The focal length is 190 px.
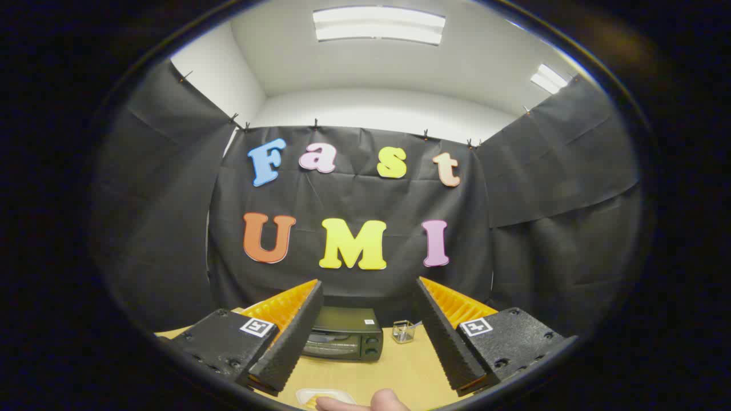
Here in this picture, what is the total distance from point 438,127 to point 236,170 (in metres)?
2.064

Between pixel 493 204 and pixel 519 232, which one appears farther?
pixel 493 204

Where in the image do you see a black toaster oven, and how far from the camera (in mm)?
(342, 337), 414 mm

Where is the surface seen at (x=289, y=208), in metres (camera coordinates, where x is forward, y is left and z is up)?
(1.014, 0.466, 0.033)

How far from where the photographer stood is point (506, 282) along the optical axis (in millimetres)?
796

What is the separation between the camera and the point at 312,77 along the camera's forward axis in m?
1.871

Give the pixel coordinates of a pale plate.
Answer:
(341, 397)

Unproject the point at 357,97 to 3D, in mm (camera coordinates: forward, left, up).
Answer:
(2028, 167, 1759)

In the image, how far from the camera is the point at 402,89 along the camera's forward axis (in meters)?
2.099

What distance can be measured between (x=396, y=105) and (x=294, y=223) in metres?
2.022

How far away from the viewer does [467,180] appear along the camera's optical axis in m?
1.176

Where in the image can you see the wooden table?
(400, 365)

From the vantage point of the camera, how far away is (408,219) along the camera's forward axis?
1074 mm

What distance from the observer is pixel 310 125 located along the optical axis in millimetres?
1238

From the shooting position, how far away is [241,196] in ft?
3.229

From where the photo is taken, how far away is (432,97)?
6.803ft

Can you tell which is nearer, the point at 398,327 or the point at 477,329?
the point at 477,329

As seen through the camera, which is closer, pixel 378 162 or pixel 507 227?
pixel 507 227

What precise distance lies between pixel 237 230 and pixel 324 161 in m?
0.736

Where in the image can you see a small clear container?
(404, 332)

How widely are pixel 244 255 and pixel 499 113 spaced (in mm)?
3764
